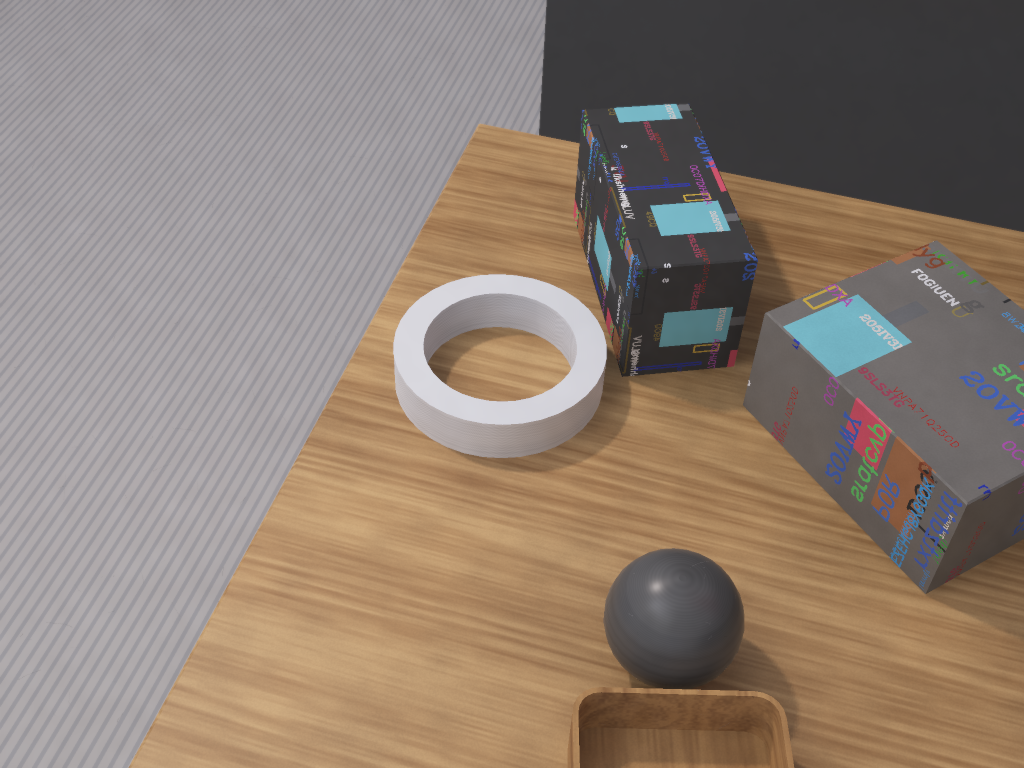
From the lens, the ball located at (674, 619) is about 48.9 centimetres away.
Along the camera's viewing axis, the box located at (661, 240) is 61.1 centimetres out.
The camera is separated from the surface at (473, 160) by 77.2 centimetres.
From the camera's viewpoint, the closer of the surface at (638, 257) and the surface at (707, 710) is the surface at (707, 710).
